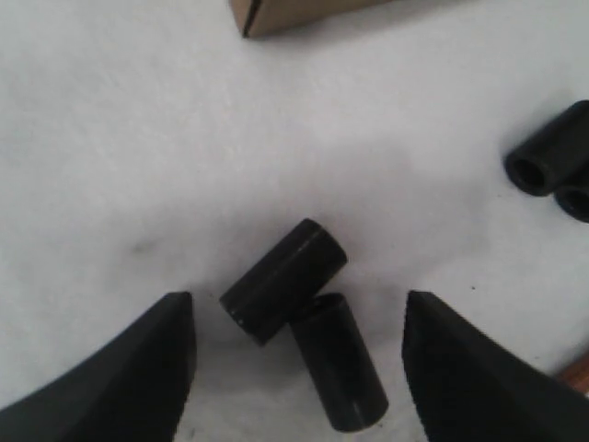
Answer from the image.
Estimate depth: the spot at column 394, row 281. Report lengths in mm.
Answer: 149 millimeters
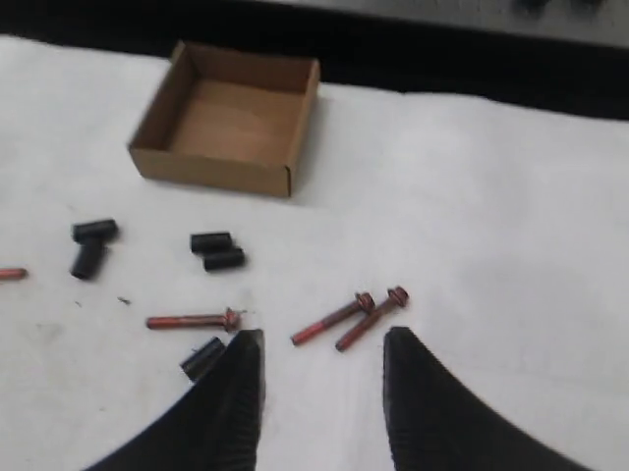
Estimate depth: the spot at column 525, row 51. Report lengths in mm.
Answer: 583 millimeters
